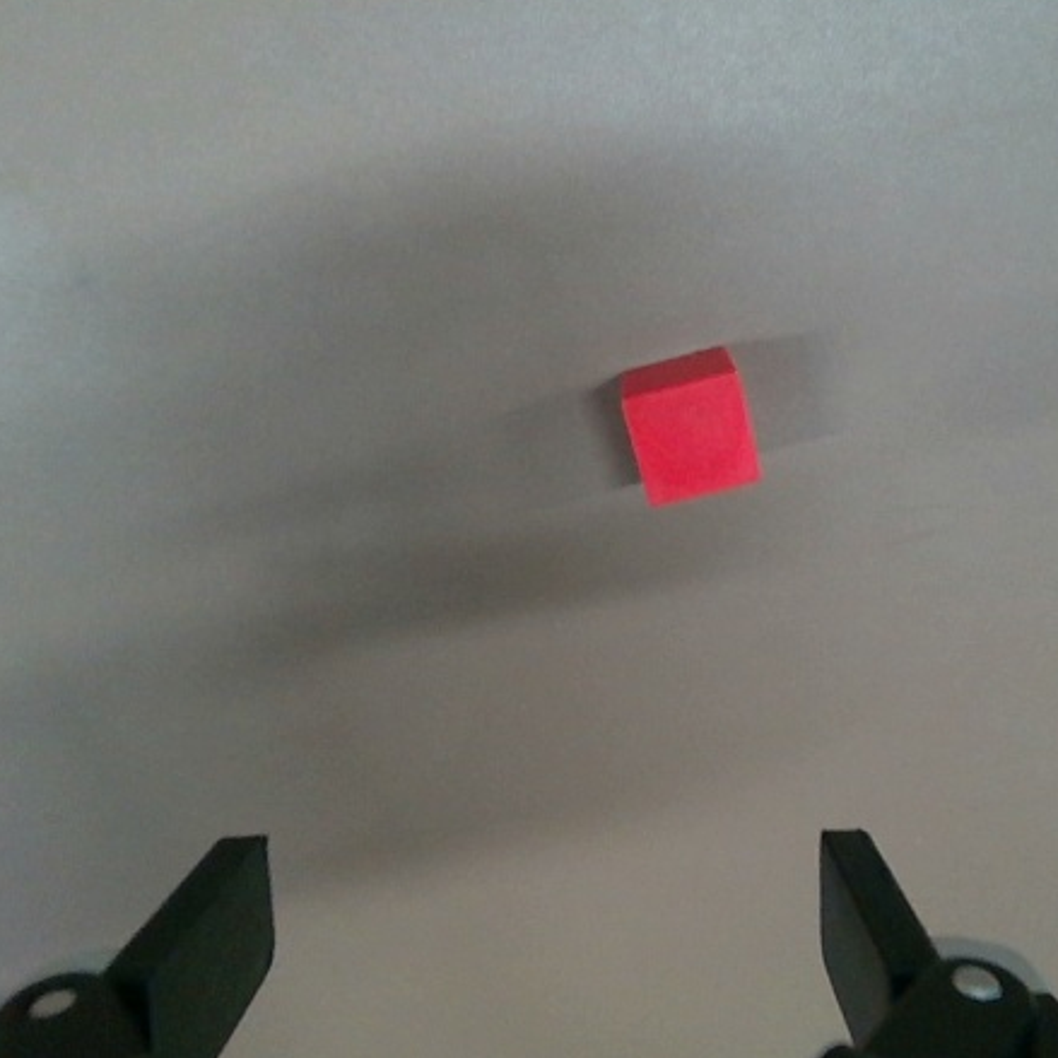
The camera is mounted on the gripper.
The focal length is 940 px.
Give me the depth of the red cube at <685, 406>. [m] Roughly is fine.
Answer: 0.28 meters.
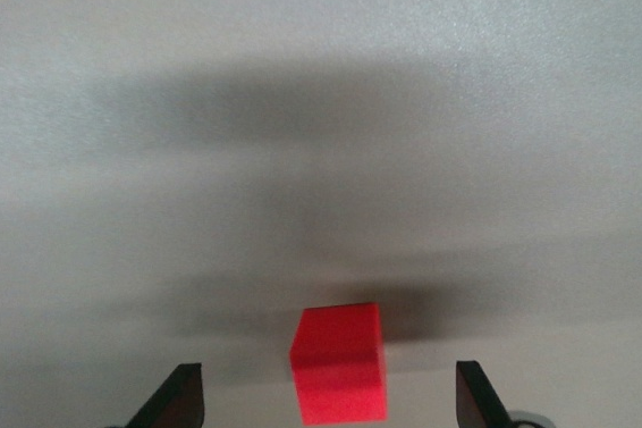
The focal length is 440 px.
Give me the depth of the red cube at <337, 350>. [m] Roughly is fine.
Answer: 0.17 meters.
